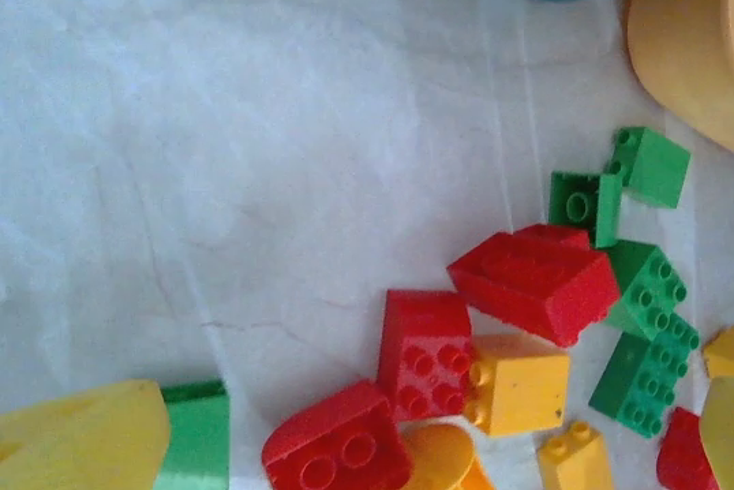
Question: If the green lego at x=587, y=199 is struck on the side facing toward the red lego at x=337, y=452, which way does it get knocked from the camera's view, left or right?
Answer: right

Question: When the wrist drifts left in the image from above the green brick at x=193, y=483, is it going away from or toward the green lego at x=587, y=199?
Answer: away from

Question: A sideways reach starts at the green brick at x=193, y=483 and ends at the red lego at x=337, y=452. Which image direction is that, right or left?
Answer: right

Question: Treated as a south-up map, would the green lego at x=587, y=199 lie to the north of the red lego at x=337, y=452?
Answer: no

